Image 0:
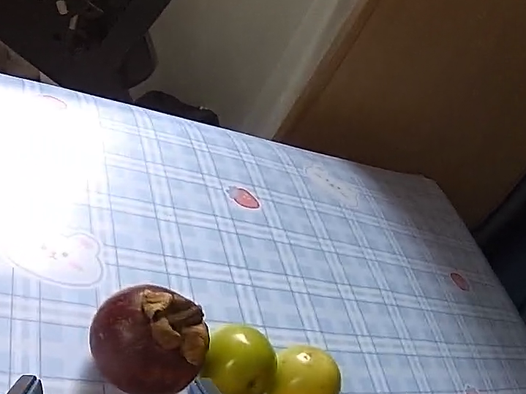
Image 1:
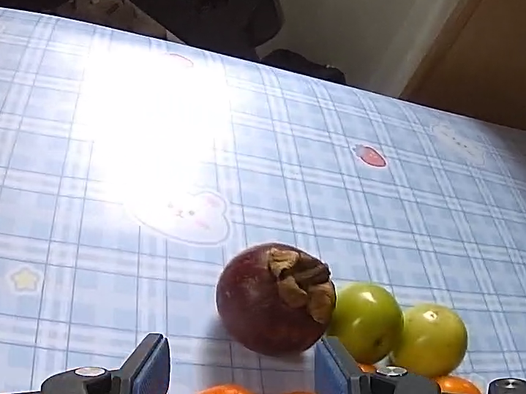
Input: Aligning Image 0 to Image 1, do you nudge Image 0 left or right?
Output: Right.
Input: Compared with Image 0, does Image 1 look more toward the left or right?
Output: Left.
